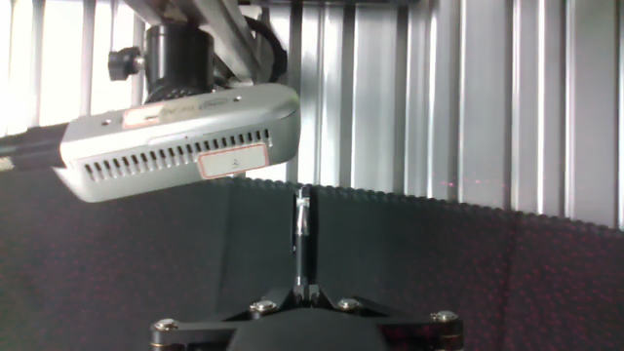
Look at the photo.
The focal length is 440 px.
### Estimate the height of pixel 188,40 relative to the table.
about 5.9 inches

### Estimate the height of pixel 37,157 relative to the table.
about 7.4 inches

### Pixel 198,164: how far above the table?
about 6.9 inches

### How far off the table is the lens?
about 12.9 inches

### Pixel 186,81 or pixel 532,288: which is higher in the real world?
pixel 186,81

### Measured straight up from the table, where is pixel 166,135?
about 7.2 inches

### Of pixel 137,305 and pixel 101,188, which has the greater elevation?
pixel 101,188

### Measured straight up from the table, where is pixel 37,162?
about 7.4 inches

